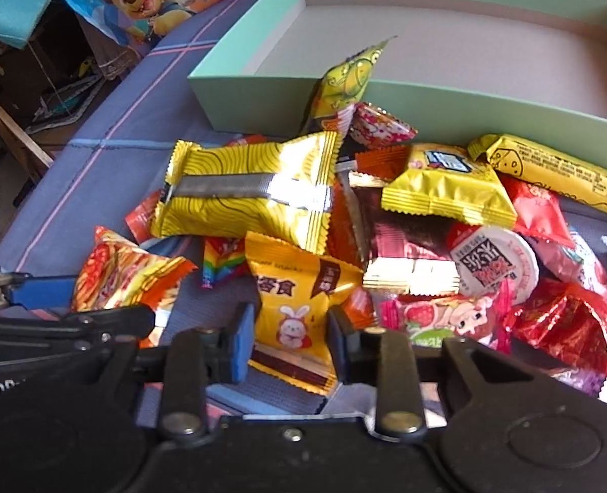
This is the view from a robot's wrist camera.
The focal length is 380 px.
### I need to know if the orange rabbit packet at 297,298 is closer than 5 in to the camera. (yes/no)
No

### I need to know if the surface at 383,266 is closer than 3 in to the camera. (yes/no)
No

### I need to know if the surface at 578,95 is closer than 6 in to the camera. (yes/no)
No

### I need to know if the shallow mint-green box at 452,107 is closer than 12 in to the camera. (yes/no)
Yes

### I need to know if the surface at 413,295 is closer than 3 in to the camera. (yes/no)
No

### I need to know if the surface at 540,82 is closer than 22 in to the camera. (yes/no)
Yes

